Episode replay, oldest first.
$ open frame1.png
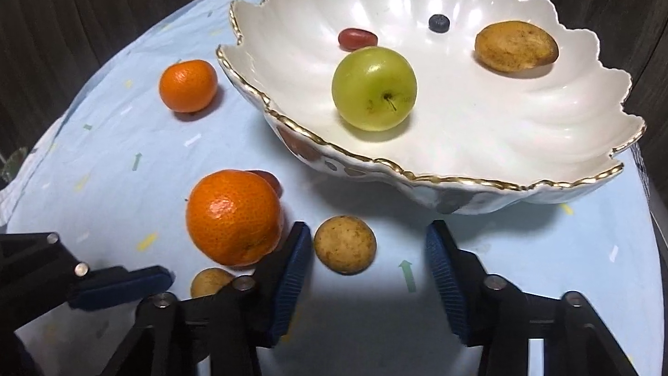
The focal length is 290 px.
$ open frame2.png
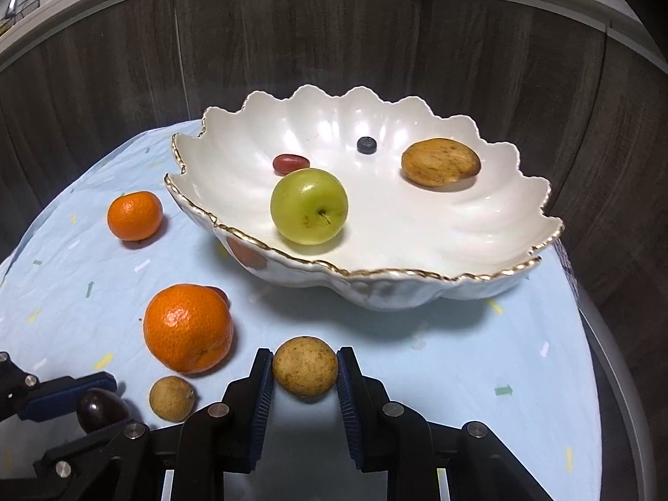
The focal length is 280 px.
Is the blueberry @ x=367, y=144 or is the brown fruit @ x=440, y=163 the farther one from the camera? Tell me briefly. The blueberry is the more distant one.
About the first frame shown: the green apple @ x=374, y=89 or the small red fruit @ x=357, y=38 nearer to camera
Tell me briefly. The green apple is closest.
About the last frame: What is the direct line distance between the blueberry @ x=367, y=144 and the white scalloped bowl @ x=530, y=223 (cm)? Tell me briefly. It's about 18.4 cm.
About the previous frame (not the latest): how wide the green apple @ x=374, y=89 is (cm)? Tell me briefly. Maybe 4.7 cm.
